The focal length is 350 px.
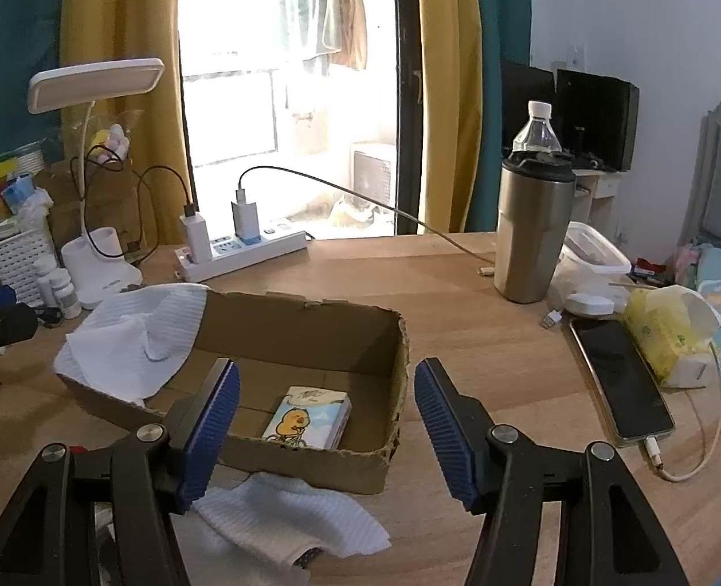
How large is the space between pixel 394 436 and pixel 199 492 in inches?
4.85

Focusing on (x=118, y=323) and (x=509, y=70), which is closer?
(x=118, y=323)

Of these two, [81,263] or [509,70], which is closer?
[81,263]

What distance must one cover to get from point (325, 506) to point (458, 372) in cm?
17.0

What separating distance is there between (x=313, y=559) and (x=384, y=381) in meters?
0.158

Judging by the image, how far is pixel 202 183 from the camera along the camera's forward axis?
190.4 centimetres

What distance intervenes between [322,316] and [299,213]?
2136mm

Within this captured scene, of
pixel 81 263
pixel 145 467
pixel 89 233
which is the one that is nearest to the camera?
pixel 145 467

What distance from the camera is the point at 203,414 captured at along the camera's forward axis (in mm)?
83

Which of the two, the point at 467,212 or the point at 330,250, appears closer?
the point at 330,250

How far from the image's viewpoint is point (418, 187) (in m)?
1.313

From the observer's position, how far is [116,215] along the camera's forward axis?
0.437 metres

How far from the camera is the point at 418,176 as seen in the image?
4.230 ft

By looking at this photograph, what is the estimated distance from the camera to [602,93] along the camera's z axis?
119.6 centimetres

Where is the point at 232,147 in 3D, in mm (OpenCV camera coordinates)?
(-754, -872, 1892)

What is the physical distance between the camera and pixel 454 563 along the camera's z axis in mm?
163

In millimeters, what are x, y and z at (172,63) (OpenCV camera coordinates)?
(-309, -384, 440)

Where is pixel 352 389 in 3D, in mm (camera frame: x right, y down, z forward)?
(-6, 80, 284)

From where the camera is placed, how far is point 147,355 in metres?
0.263

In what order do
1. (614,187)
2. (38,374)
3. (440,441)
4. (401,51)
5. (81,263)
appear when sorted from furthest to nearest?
(614,187) > (401,51) > (81,263) > (38,374) > (440,441)

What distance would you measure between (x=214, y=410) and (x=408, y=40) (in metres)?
1.284

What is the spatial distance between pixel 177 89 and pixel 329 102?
50.67 inches

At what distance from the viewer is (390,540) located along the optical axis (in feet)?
0.588
